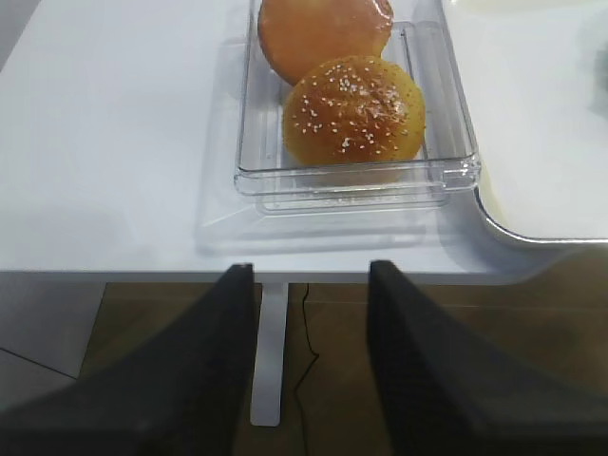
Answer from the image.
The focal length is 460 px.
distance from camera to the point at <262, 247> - 11.5 inches
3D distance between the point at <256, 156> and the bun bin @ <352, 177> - 3.9 inches
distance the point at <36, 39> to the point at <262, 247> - 12.4 inches
